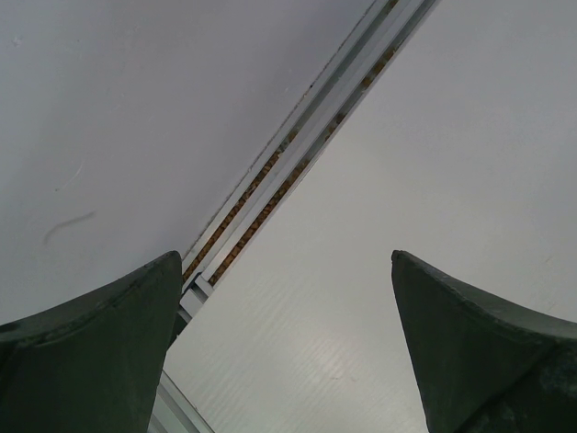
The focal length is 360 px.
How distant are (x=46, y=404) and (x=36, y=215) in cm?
19.4

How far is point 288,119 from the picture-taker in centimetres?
36.8

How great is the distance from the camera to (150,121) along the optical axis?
0.239 metres

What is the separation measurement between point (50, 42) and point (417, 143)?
24.2 cm

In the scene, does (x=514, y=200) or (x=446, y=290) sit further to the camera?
(x=514, y=200)

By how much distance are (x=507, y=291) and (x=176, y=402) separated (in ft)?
1.018

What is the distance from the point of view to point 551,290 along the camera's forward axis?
24.5cm

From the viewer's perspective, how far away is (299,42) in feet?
0.983

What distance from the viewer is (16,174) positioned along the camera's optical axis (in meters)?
0.194

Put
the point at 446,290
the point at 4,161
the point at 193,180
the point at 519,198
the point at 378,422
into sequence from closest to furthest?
the point at 446,290
the point at 4,161
the point at 519,198
the point at 378,422
the point at 193,180

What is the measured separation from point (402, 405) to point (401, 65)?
0.270m

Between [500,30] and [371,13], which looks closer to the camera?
[500,30]

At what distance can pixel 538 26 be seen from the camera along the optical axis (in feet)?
0.835

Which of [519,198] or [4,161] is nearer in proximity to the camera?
[4,161]

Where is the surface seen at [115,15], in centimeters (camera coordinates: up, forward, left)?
(9.9, 17.6, 8.6)

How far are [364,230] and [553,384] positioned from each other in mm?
235

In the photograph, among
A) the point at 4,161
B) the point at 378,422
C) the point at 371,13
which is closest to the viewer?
the point at 4,161

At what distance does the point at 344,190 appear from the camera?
29.9 cm

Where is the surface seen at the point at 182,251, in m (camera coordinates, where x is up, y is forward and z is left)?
(-0.039, 0.398, 0.118)

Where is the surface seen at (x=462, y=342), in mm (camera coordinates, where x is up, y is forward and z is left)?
(-31, 88, -44)

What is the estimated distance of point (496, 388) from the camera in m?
0.074

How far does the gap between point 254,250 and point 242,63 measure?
156 mm

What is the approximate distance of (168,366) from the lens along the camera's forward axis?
353 millimetres
